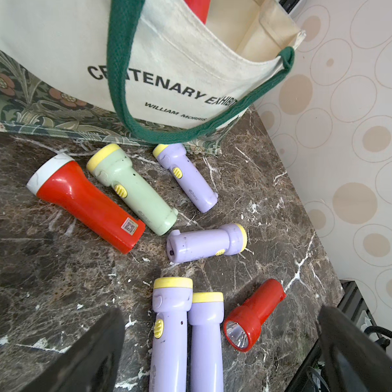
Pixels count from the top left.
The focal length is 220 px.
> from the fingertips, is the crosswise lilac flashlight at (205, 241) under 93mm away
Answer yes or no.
No.
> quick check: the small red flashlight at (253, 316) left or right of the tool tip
right
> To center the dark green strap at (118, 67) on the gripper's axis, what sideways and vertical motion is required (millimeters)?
73 to the left; 94 up
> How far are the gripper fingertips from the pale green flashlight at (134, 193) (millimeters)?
209
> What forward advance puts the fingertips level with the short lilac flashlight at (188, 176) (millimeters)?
250
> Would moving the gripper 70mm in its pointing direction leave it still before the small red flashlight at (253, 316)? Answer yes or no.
Yes.
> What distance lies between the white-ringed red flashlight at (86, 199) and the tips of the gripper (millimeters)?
201
